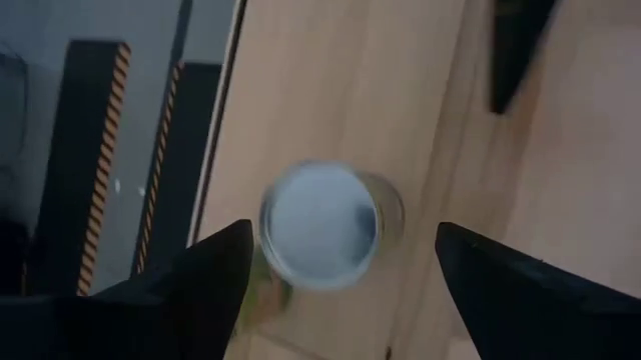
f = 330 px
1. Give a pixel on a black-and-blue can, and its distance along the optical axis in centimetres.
No black-and-blue can in view, so I can't say.
2. Find which of pixel (x=280, y=325) and the white-topped can lies farther from the camera.
Pixel (x=280, y=325).
3. Which is at a greater distance from the camera, pixel (x=36, y=173) or pixel (x=314, y=201)?
Pixel (x=36, y=173).
4. Please tell me the depth of pixel (x=22, y=249) as seen from the camera. Round it.
169 cm.
